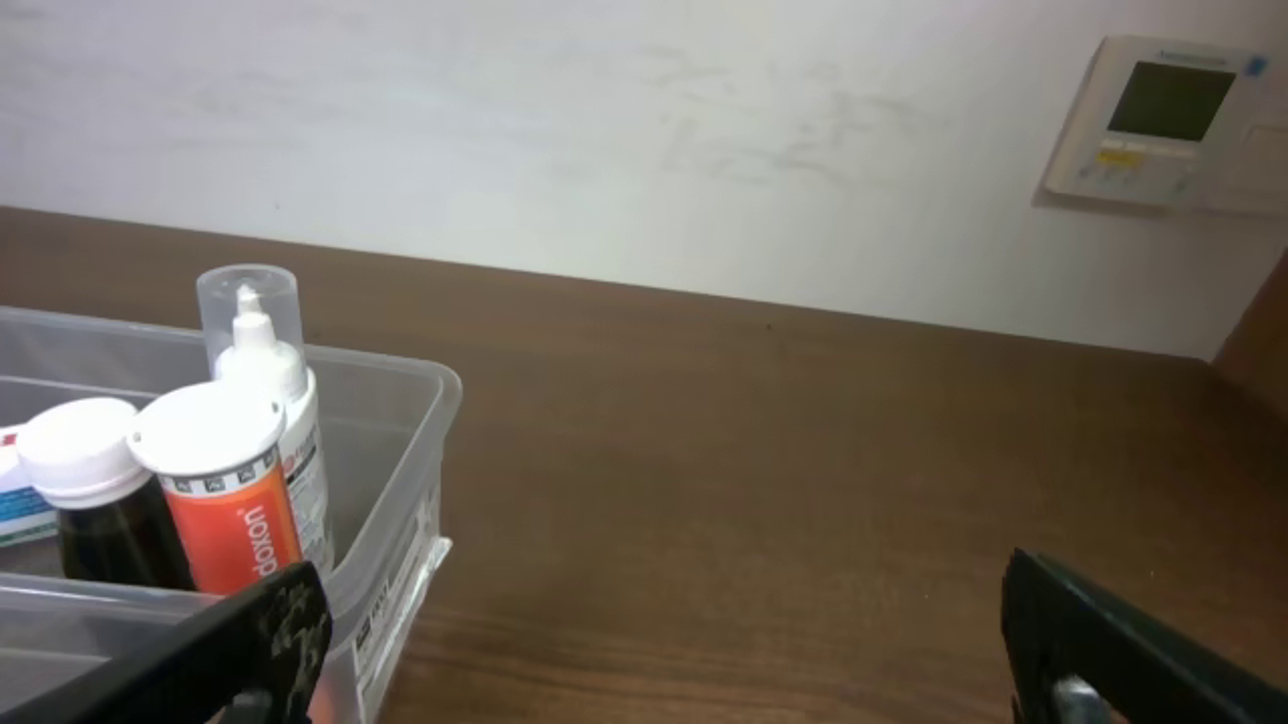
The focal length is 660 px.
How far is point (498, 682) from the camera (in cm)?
26.2
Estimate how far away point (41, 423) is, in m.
0.19
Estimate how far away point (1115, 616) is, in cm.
6.9
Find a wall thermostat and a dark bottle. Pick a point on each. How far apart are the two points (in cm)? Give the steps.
Wall thermostat: pixel (1160, 129), depth ≈ 52.3 cm
Dark bottle: pixel (117, 535), depth ≈ 19.1 cm
Difference in the image plane ≈ 62.4 cm
Depth difference = 52.3 - 19.1 = 33.2 cm
Straight-line distance = √(difference in the image plane² + depth difference²) = √(62.4² + 33.2²) = 70.7 cm
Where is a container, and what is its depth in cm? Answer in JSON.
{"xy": [73, 622], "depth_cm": 16.4}
